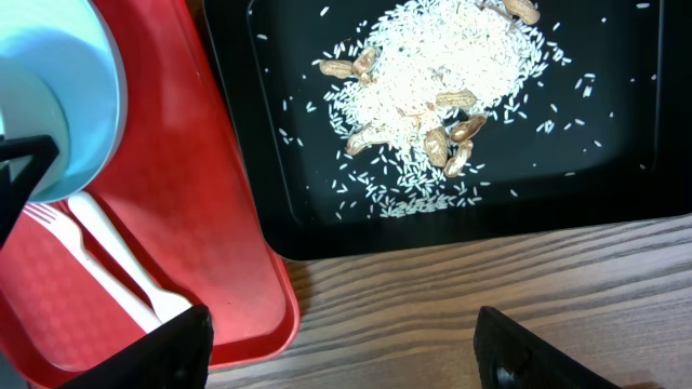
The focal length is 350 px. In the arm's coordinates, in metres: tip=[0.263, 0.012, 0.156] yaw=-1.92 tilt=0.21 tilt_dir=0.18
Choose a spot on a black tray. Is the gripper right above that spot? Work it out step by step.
Black tray: pixel (616, 192)
Spot straight below the gripper: (367, 186)
Error right in the picture ≈ 0.165 m
Error up in the picture ≈ 0.002 m
Picture right, in the arm's axes = (cos(yaw), sin(yaw)) = (cos(-1.92), sin(-1.92)) = (-0.342, -0.940)
Picture up, in the arm's axes = (-sin(yaw), cos(yaw)) = (0.940, -0.342)
Move = error right · picture right + error up · picture up = 0.165 · (-0.342, -0.940) + 0.002 · (0.940, -0.342) = (-0.055, -0.156) m
New position = tip + move = (0.263, 0.012) + (-0.055, -0.156) = (0.208, -0.144) m
Distance to move = √((-0.055)² + (-0.156)²) = 0.165 m
Lined up (within 0.02 m)? 0.165 ≥ 0.02, so no
